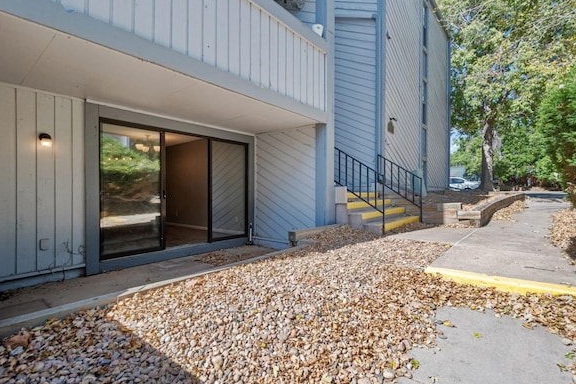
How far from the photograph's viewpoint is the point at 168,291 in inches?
113

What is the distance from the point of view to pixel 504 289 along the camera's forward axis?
289 cm

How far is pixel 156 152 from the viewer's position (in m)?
5.00

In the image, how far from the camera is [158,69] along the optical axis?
3.30m

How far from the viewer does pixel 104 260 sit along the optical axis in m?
4.35

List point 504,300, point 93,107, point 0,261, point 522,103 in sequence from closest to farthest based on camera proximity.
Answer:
point 504,300 → point 0,261 → point 93,107 → point 522,103

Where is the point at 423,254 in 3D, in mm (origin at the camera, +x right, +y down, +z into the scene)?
(1868, 859, 4101)

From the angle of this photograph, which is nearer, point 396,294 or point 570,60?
point 396,294

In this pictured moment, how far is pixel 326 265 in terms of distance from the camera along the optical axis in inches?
142

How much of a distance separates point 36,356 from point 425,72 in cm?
1306

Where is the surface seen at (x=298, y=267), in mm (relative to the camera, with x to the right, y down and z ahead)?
(128, 885, 3525)

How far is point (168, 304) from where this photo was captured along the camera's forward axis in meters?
2.60

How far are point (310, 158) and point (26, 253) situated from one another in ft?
14.7

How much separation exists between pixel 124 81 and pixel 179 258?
9.56 ft

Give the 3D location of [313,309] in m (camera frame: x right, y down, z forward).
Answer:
(0.21, 0.97, 2.49)

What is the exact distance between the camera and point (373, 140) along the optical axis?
7679mm

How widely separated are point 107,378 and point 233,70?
3.49m

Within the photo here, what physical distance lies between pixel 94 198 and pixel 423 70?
451 inches

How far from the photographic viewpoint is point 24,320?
2.17 m

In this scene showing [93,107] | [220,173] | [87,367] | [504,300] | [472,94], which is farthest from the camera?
[472,94]

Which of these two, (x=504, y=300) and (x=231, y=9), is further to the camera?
(x=231, y=9)

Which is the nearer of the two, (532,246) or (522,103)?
(532,246)

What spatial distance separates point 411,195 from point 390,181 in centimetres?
72
